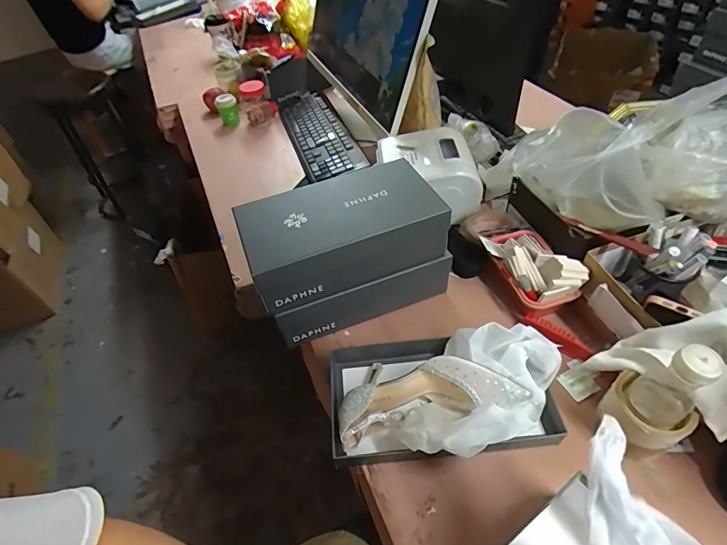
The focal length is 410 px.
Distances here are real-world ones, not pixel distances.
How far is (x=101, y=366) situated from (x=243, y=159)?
918 millimetres

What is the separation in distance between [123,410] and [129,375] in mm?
118

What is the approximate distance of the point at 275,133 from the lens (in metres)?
1.158

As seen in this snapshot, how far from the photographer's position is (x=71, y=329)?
1.543m

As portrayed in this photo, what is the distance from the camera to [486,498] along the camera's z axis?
0.504 meters

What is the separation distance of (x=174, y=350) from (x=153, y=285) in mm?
348

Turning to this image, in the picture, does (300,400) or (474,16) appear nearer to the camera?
(474,16)

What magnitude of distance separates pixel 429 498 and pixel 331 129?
87.0 centimetres

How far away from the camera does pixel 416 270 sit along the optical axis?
0.666 m

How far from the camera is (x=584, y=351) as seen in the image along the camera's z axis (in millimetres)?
619

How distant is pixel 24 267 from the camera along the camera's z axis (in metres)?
1.473

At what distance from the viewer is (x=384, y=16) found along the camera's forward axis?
85.3 centimetres

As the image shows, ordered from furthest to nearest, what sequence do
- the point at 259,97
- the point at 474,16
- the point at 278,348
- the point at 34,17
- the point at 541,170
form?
the point at 34,17
the point at 278,348
the point at 259,97
the point at 474,16
the point at 541,170

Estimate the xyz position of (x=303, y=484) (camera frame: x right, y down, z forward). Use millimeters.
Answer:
(-181, 640, 1237)

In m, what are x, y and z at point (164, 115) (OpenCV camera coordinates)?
(-0.629, -0.497, 1.296)

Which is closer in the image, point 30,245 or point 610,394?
point 610,394

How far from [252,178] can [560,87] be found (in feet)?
4.618

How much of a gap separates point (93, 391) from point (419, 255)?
1.331m

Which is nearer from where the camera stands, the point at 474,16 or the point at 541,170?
the point at 541,170

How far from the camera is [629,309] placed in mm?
572

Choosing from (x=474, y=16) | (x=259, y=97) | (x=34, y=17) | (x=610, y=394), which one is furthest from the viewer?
(x=34, y=17)

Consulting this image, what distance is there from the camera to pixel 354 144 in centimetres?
104.2

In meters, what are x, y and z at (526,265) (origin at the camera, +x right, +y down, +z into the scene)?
(0.266, -0.012, 0.668)
